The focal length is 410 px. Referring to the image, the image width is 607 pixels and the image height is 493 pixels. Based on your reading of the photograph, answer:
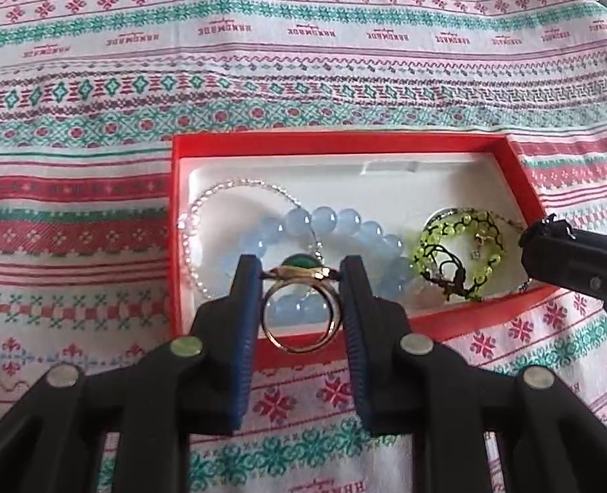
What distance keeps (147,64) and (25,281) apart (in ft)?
0.528

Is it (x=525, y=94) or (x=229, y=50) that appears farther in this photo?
(x=525, y=94)

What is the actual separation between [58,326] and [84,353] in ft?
0.060

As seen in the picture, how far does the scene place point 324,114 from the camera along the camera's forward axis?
242 mm

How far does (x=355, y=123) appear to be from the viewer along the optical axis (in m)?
0.245

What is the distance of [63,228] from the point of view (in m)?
0.187

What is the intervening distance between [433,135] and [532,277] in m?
0.088

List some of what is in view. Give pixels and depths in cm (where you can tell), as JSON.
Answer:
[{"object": "gold ring", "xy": [301, 314]}, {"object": "red box", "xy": [343, 146], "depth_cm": 18.9}]

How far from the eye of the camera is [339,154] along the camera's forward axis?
0.633 ft

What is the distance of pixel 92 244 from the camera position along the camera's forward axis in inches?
7.49

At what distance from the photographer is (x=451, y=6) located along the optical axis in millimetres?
339

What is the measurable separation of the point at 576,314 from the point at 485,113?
17.2cm

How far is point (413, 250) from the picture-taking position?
177mm

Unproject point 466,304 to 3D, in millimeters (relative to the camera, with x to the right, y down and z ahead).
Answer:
(65, 25, 154)

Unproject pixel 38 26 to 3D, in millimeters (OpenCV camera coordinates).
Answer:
(-213, -163, 239)

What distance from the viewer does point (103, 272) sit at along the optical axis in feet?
0.609

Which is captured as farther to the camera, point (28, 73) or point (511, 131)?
point (511, 131)

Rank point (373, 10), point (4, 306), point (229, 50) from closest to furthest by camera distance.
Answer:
1. point (4, 306)
2. point (229, 50)
3. point (373, 10)
